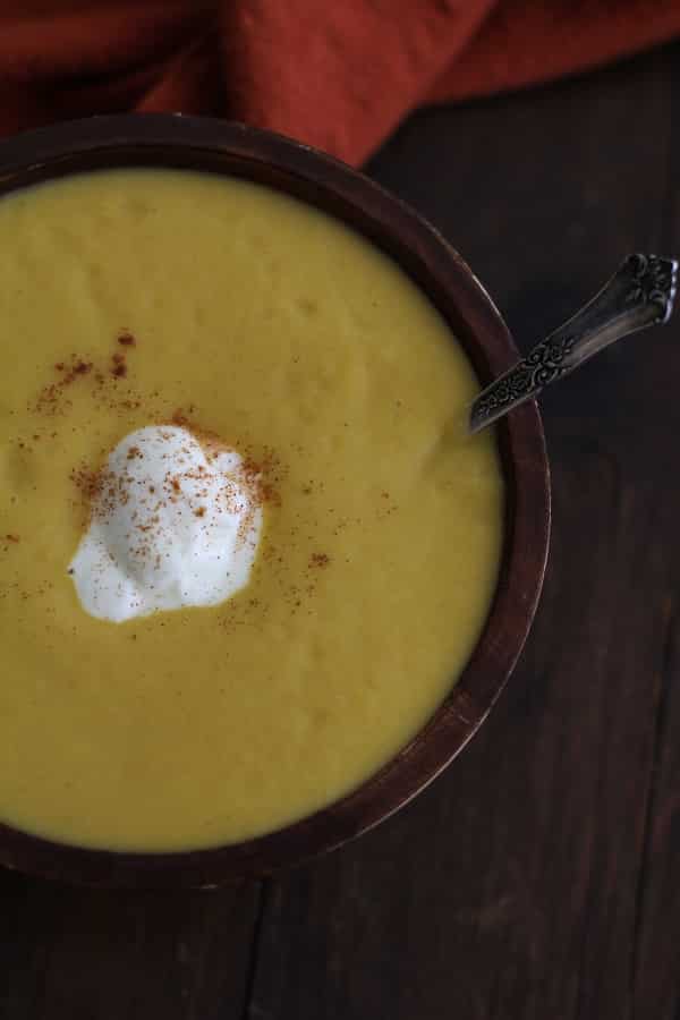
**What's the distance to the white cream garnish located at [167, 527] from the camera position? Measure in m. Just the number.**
0.388

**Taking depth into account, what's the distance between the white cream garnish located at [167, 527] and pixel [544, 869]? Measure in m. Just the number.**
0.116

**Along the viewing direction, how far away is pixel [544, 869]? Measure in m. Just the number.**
0.429

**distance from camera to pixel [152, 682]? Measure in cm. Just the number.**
38.1

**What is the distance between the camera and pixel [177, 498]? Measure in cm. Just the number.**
38.8

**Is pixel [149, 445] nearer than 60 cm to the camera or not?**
yep

